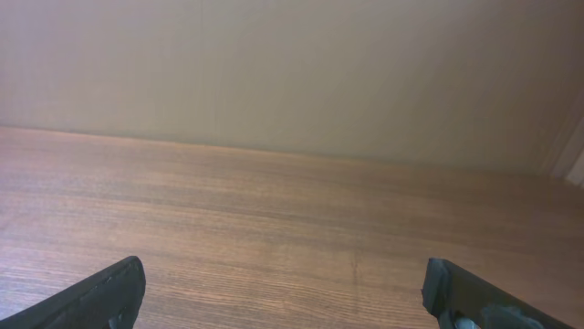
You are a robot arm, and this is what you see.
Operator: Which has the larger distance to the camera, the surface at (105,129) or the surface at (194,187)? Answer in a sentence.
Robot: Depth comparison of the surface at (105,129) and the surface at (194,187): the farther is the surface at (105,129).
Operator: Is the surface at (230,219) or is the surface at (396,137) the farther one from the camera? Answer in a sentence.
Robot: Of the surface at (230,219) and the surface at (396,137), the one with the larger depth is the surface at (396,137).
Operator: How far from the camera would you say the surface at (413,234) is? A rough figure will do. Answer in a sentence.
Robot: The surface at (413,234) appears at a camera distance of 41cm.
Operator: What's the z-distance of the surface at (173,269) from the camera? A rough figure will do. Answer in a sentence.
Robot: The range from the camera to the surface at (173,269) is 33cm.
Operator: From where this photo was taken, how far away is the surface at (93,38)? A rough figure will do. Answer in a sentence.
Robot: Looking through the camera, the surface at (93,38) is about 58cm away.
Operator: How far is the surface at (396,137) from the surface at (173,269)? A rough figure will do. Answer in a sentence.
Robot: The segment joining the surface at (396,137) and the surface at (173,269) has a length of 48cm.
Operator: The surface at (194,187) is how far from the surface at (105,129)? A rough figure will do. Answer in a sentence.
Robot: As the crow flies, the surface at (105,129) to the surface at (194,187) is 34cm.
